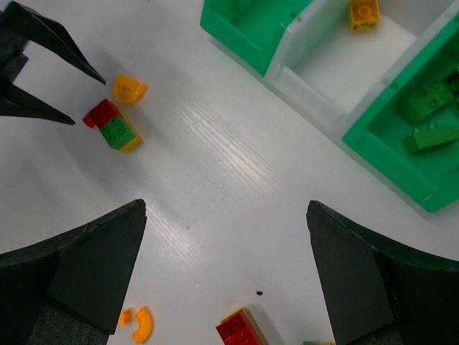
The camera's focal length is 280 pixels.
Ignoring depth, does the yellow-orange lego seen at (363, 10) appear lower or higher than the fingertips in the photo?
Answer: higher
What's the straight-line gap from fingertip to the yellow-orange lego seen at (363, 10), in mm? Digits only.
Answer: 339
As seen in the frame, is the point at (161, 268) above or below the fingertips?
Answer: below
